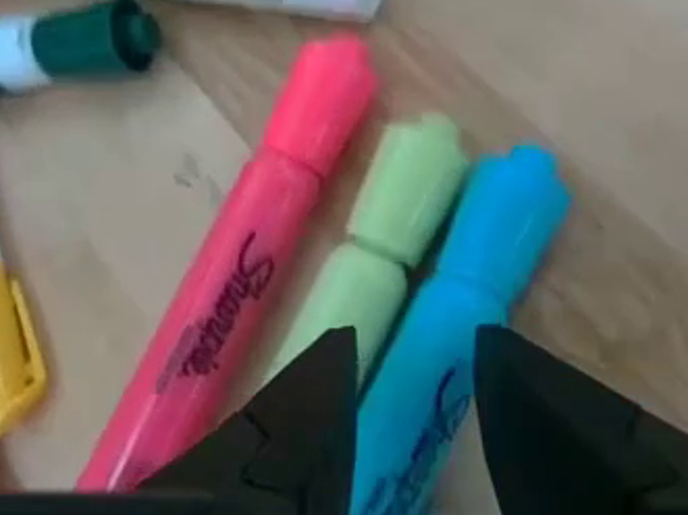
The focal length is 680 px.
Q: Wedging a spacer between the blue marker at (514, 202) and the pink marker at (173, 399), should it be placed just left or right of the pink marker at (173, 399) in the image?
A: Right.
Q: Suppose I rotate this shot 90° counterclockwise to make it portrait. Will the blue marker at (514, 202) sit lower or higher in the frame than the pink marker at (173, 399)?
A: Higher.
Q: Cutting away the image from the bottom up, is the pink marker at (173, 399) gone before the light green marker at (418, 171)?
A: Yes.
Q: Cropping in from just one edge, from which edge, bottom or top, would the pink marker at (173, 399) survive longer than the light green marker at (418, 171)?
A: Top.
